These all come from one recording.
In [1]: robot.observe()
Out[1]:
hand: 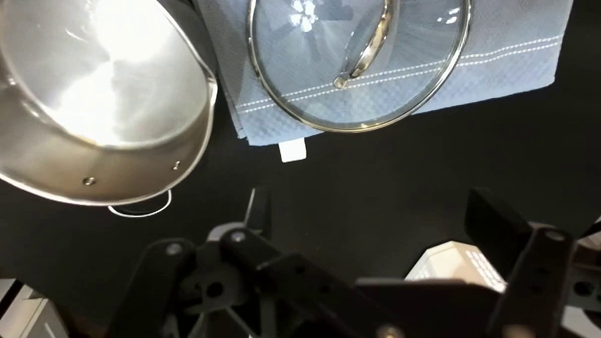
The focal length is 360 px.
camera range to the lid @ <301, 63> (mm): 435
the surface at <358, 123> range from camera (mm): 487
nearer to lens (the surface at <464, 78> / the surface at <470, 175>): surface at <464, 78>
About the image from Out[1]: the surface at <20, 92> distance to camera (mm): 428
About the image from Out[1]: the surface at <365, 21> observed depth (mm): 412
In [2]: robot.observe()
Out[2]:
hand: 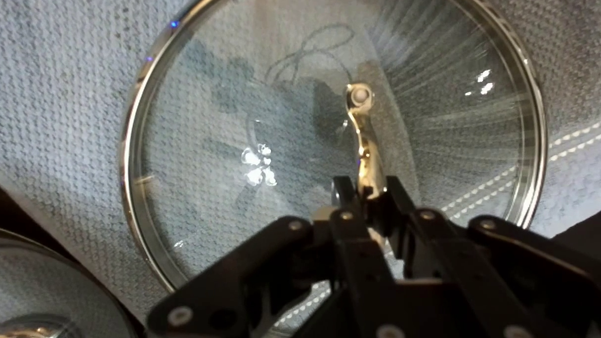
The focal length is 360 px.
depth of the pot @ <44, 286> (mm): 225
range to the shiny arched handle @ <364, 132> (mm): 172
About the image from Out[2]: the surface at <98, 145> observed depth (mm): 208
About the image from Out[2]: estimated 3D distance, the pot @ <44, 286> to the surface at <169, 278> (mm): 79
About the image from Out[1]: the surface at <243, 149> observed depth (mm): 506
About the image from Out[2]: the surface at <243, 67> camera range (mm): 204
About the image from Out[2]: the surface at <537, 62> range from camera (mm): 217
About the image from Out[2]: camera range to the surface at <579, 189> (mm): 245
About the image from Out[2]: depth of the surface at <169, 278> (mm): 221
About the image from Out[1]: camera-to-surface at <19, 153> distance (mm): 402
